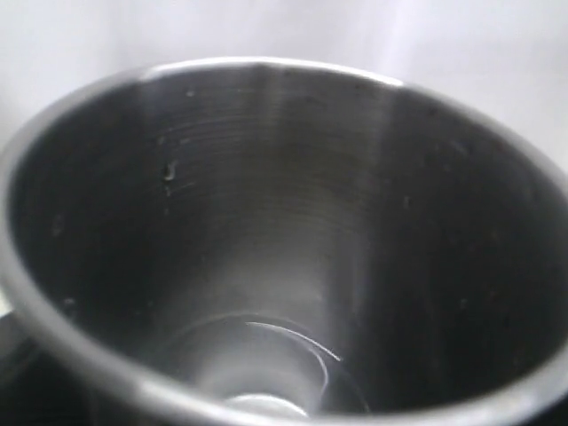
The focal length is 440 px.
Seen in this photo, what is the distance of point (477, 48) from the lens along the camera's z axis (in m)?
0.207

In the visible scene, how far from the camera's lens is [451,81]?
214 mm

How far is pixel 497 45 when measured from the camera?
20.8cm

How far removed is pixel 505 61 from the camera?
8.44 inches

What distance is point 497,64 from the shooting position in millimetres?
214

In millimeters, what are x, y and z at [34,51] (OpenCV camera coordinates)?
(-92, -53, 164)

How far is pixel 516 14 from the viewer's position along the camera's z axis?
0.668 feet

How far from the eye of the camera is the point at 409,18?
19.2 centimetres

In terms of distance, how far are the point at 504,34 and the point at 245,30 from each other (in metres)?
0.122

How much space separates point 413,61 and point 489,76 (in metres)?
0.045

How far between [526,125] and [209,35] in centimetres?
18.0

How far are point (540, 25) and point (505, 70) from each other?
24mm

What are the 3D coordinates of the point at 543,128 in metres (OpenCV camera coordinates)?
(0.147, -0.037, 0.248)

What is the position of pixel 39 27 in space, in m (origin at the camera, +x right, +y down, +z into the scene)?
(-0.088, -0.060, 0.160)

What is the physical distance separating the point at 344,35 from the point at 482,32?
6.6 cm

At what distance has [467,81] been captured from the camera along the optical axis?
0.710ft

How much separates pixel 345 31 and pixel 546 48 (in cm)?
10.4

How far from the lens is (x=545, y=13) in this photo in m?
0.206
